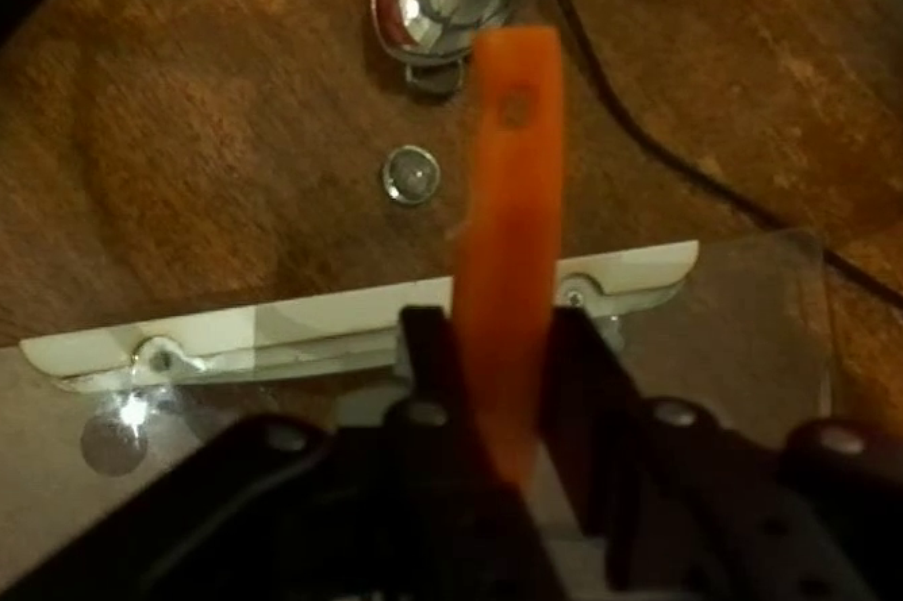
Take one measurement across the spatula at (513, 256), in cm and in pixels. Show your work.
True span: about 1.5 cm
Opposite edges: (457, 251), (558, 260)
Span in pixels = sqrt((558 - 457)^2 + (260 - 251)^2) = 101 px
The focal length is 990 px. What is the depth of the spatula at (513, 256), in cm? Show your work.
Distance from the camera = focal length * true span / span in pixels = 990 * 1.5 / 101 = 14.7 cm
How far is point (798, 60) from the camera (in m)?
0.335
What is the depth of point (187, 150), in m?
0.319
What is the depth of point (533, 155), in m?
0.145
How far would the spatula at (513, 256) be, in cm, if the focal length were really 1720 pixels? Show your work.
Distance from the camera = focal length * true span / span in pixels = 1720 * 1.5 / 101 = 25.5 cm
